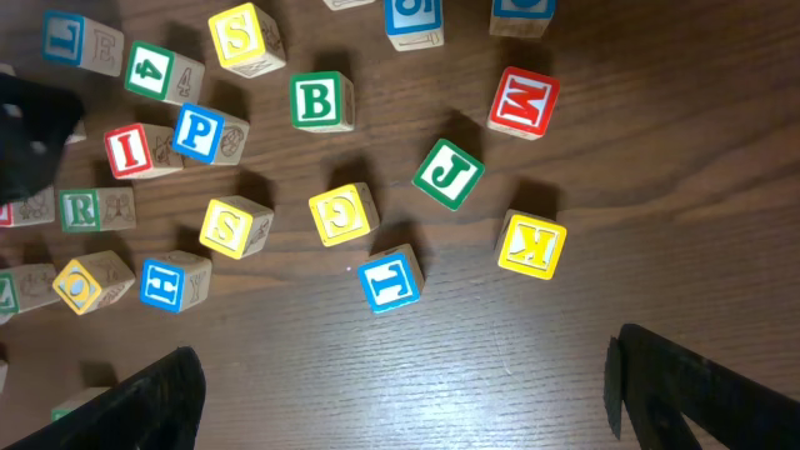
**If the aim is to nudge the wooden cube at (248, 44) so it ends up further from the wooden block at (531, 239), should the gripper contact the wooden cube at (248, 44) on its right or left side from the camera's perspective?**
Right.

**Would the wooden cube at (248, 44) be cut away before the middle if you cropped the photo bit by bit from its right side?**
No.

